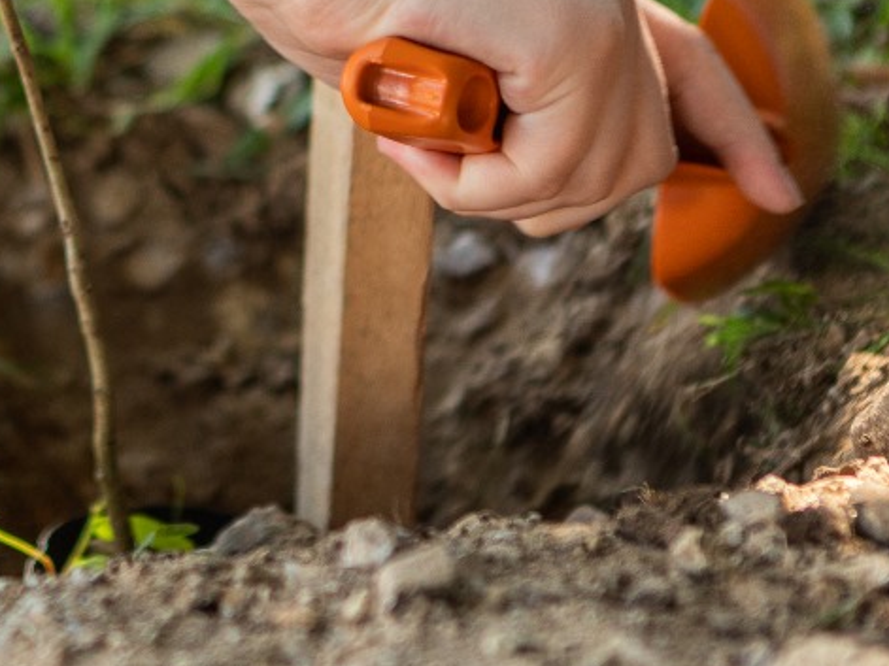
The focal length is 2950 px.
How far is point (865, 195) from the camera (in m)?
1.059
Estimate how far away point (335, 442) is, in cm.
99.7
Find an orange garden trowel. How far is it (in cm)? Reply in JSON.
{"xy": [695, 185], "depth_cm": 99.2}
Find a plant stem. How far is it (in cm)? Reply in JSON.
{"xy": [67, 248], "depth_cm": 96.8}
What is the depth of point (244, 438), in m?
1.158
